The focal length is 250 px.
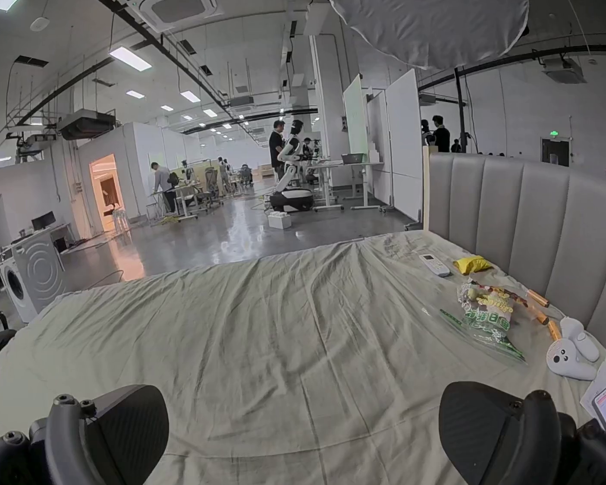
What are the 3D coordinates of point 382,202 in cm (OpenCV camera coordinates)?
(133.4, -69.9, 398.4)

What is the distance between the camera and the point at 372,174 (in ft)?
13.54

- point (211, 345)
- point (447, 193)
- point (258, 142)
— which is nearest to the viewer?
point (211, 345)

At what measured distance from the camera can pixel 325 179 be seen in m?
4.46

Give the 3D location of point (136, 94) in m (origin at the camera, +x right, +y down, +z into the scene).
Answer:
(-4.794, -4.466, 5.247)

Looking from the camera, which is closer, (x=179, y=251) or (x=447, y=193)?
(x=447, y=193)

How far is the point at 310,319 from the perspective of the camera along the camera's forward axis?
55.2 centimetres

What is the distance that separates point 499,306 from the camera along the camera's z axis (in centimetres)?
39.5

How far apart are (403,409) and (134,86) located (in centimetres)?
825.0

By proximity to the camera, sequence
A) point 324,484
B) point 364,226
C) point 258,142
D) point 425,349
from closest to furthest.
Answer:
point 324,484
point 425,349
point 364,226
point 258,142

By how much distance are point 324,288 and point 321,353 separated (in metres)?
0.26

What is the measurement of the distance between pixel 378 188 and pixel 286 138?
6.139 feet

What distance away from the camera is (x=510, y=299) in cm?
39.4

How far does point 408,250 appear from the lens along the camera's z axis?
0.86 m

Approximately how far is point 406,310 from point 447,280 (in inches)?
7.61

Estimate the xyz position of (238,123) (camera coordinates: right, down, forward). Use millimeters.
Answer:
(-1906, -3576, 6664)

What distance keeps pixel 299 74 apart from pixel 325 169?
396.9 cm

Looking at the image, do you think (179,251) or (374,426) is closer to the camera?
(374,426)

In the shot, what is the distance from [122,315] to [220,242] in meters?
2.54

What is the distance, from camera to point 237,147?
22.441 ft

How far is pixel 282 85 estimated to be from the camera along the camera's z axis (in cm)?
660.2

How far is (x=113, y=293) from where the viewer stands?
82.0cm

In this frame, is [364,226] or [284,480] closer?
[284,480]
